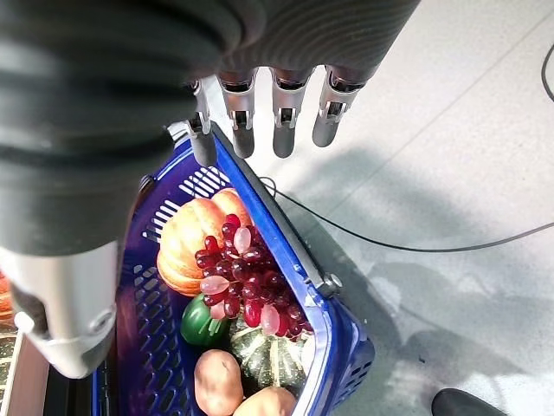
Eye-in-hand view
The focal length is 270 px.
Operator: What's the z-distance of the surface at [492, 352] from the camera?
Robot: 44.4 cm.
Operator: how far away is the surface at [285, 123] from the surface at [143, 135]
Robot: 13.3 cm.
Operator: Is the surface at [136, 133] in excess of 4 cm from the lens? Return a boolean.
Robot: True
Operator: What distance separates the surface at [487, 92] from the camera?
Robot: 65.3 cm.
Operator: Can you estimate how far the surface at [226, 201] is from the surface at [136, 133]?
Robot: 41.1 cm.
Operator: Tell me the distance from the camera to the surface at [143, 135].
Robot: 5.7 cm.
